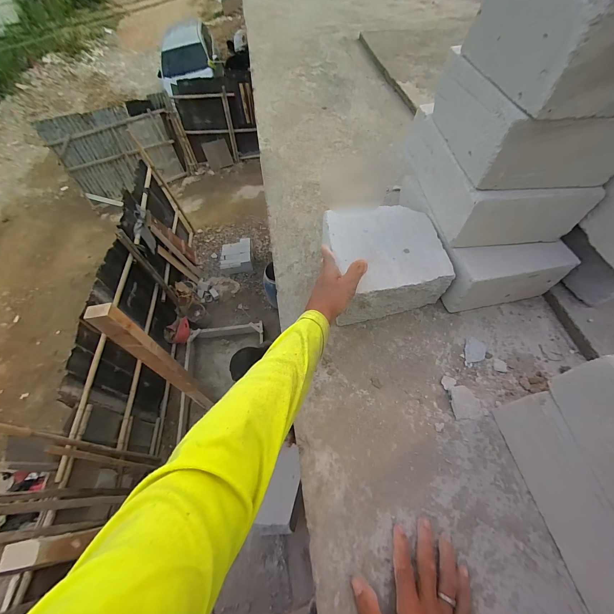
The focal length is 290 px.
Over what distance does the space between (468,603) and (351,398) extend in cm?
26.1

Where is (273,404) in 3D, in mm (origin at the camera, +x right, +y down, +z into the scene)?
(-34, 100, 293)

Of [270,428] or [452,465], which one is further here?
[452,465]

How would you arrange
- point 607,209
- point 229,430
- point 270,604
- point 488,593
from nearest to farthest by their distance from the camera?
point 229,430
point 488,593
point 607,209
point 270,604

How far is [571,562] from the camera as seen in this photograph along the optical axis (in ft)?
1.107

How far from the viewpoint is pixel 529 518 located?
1.216 ft

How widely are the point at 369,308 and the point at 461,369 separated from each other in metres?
0.186

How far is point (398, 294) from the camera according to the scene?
482mm

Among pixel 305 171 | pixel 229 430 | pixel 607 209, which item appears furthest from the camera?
pixel 305 171

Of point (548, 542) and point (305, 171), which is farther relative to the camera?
point (305, 171)

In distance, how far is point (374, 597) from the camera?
32.2 centimetres

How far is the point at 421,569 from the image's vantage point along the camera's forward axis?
13.05 inches

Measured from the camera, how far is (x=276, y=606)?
50.79 inches

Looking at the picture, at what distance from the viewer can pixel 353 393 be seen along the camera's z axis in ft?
1.524

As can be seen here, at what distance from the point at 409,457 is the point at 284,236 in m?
0.500

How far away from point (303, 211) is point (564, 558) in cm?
73.3

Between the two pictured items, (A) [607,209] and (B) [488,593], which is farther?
(A) [607,209]

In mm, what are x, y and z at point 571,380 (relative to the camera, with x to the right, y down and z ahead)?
(306, 86, 323)

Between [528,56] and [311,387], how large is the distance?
0.514 m

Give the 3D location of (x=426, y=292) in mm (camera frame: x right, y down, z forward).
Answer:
(208, -26, 492)

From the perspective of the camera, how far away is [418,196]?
1.938 feet

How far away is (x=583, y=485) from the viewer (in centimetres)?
31.5

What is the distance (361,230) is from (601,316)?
45.9cm
